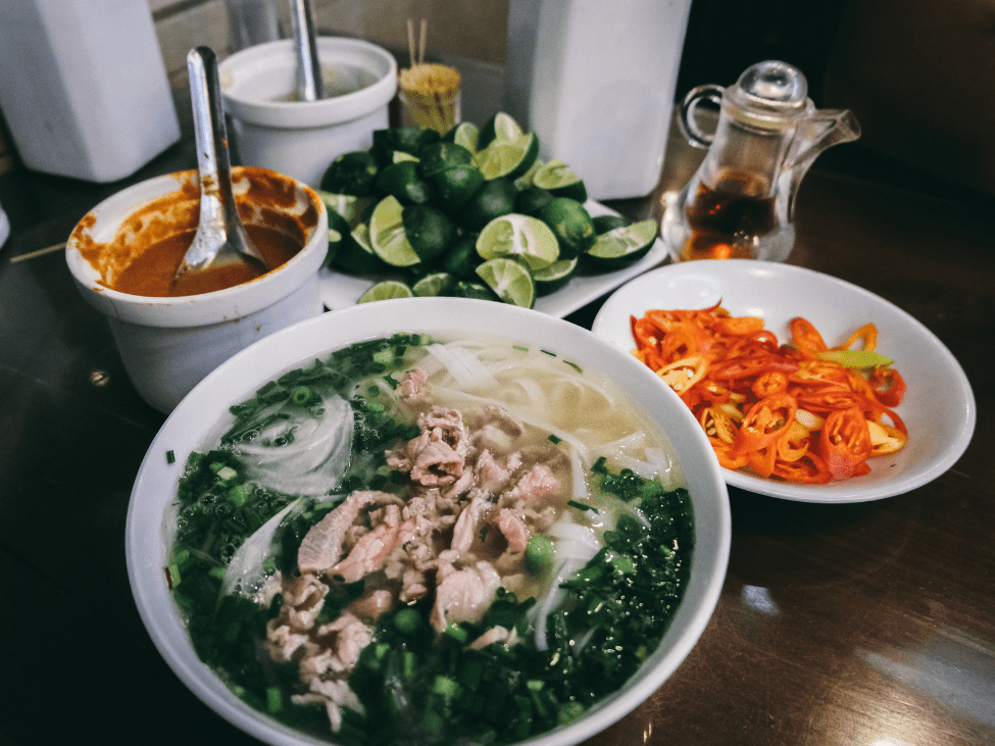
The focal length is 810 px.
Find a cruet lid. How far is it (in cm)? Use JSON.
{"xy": [768, 95], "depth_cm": 39.5}
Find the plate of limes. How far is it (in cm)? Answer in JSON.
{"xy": [474, 222], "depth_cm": 42.2}
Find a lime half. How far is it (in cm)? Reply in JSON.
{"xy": [518, 241], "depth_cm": 40.0}
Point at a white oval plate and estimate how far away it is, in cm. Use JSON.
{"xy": [837, 320], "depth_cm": 40.5}
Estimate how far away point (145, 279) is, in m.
0.352
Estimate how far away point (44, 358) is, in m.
0.391
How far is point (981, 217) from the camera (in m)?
0.512
